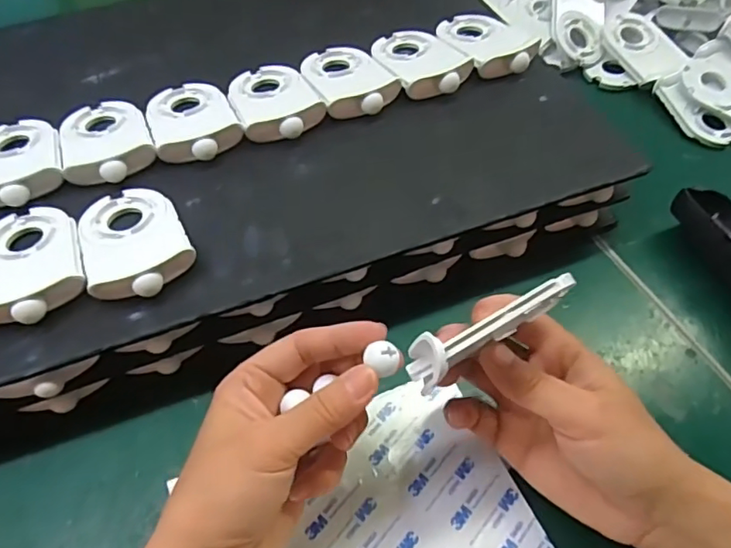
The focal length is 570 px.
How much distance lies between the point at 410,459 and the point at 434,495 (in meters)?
0.024

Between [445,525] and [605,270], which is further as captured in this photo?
[605,270]

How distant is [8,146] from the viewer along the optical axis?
1.305ft

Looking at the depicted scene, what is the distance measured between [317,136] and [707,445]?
0.311 m

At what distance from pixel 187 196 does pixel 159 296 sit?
0.254ft

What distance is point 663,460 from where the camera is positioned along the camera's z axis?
254 mm

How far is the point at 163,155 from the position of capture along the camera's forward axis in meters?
0.380

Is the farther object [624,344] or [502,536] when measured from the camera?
[624,344]

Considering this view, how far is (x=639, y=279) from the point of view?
15.62 inches

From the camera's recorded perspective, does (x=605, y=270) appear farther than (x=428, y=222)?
Yes

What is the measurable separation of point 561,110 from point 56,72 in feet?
1.305

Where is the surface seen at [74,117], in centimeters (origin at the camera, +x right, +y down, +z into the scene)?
(-21.2, -11.4, 41.3)

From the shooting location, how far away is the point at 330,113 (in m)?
0.407

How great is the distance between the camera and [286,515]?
0.264 meters

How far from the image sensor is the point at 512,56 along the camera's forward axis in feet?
1.413

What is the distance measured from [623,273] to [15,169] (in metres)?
0.420

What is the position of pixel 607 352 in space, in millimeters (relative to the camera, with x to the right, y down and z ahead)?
(155, 50, 363)

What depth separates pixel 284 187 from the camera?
37.0 cm

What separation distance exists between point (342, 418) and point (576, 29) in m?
0.469

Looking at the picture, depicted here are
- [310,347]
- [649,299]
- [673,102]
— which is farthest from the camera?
[673,102]

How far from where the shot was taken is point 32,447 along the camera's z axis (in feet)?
1.080

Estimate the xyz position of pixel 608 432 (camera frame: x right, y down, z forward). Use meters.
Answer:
(0.107, 0.070, 0.250)

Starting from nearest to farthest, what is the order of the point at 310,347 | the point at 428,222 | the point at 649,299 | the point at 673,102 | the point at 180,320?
the point at 310,347
the point at 180,320
the point at 428,222
the point at 649,299
the point at 673,102
